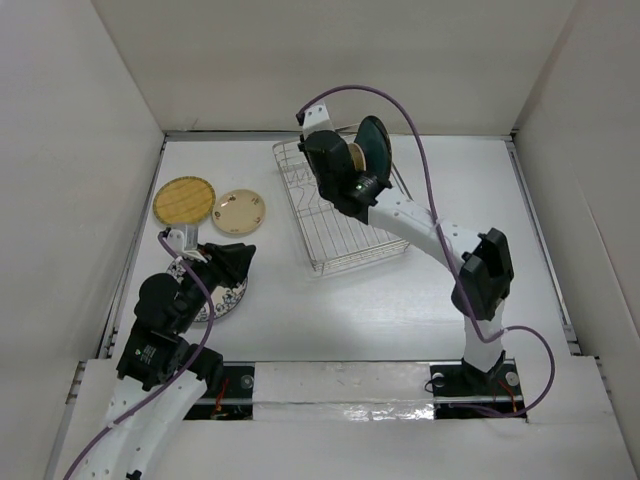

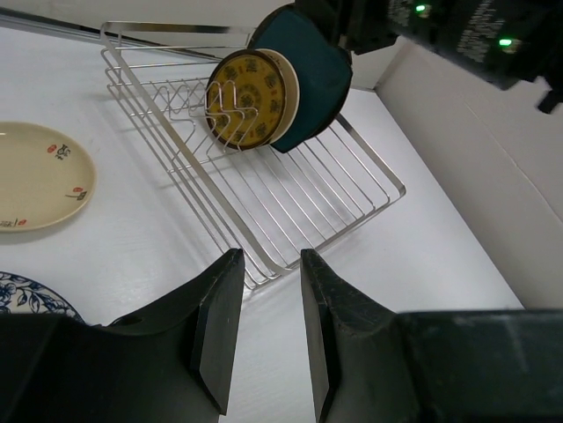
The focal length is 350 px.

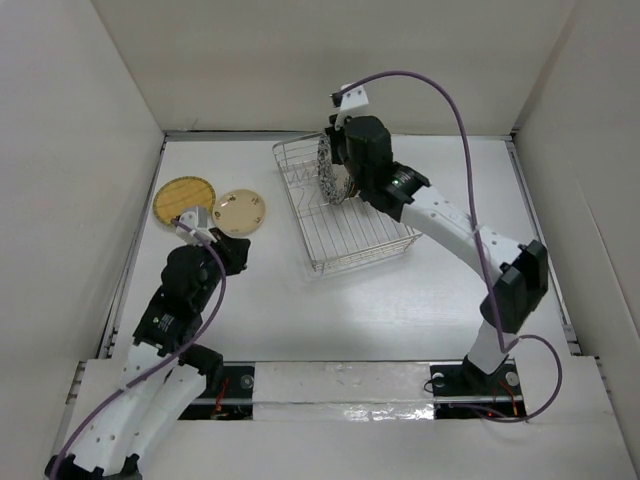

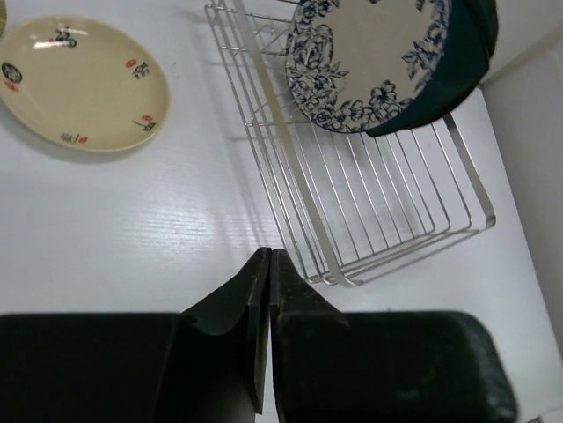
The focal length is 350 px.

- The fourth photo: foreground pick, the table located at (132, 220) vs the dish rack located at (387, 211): table
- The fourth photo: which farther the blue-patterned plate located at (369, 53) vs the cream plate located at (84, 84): blue-patterned plate
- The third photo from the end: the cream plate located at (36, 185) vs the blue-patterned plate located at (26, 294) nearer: blue-patterned plate
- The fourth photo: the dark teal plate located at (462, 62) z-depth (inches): 16.5
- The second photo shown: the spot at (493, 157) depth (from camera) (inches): 30.9
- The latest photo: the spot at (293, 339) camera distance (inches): 1.3
